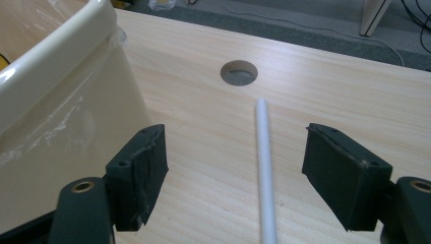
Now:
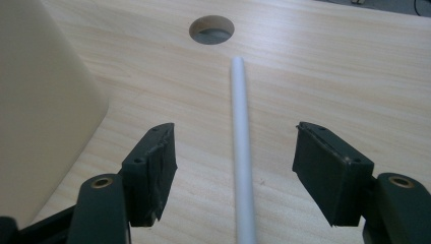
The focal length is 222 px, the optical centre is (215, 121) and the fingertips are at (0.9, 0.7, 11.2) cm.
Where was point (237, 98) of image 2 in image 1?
[261, 132]
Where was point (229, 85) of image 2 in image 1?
[254, 122]
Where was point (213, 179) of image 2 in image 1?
[243, 199]
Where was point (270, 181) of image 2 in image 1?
[288, 203]
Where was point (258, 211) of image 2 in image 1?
[278, 227]
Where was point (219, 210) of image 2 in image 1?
[247, 225]
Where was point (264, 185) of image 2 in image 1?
[283, 206]
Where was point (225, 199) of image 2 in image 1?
[252, 216]
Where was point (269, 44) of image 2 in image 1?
[287, 87]
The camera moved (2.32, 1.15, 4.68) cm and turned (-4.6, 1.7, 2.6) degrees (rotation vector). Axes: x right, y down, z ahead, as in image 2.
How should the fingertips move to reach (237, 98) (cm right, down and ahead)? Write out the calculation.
Match in image 1: (261, 132)
Lens distortion: small
Without the rotation = (261, 132) rotated by (4.6, -1.7, -2.6) degrees = (254, 112)
Disparity in x = 254 - 237 = 17 px
Pixels from centre = 254 - 215 = 39 px
Depth = (focal length × move right - pixels from centre × move ahead) / disparity = (222 × 2.32 - 39 × 4.68) / 17 = (515.04 - 182.52) / 17 = 332.52 / 17 = 19.6 cm
Right of the camera = (x - centre x) × depth / focal length = (237 - 215) × 19.6 / 222 = 1.9 cm
Down from the camera = (y - centre y) × depth / focal length = (98 - 121) × 19.6 / 222 = -2.0 cm
From the fingertips = (right, down, depth) - fingertips = (1.9, -2.0, 19.6) - (0.9, 0.7, 11.2) = (1.0, -2.7, 8.4) cm
Between the fingers? no
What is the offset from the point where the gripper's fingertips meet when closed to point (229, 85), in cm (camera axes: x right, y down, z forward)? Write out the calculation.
Match in image 1: (254, 122)
Lens distortion: small
Without the rotation = (254, 122) rotated by (4.6, -1.7, -2.6) degrees = (247, 103)
Disparity in x = 247 - 229 = 18 px
Pixels from centre = 247 - 215 = 32 px
Depth = (focal length × move right - pixels from centre × move ahead) / disparity = (222 × 2.32 - 32 × 4.68) / 18 = (515.04 - 149.76) / 18 = 365.28 / 18 = 20.3 cm
Right of the camera = (x - centre x) × depth / focal length = (229 - 215) × 20.3 / 222 = 1.3 cm
Down from the camera = (y - centre y) × depth / focal length = (85 - 121) × 20.3 / 222 = -3.3 cm
From the fingertips = (right, down, depth) - fingertips = (1.3, -3.3, 20.3) - (0.9, 0.7, 11.2) = (0.4, -4.0, 9.1) cm
Between the fingers? no
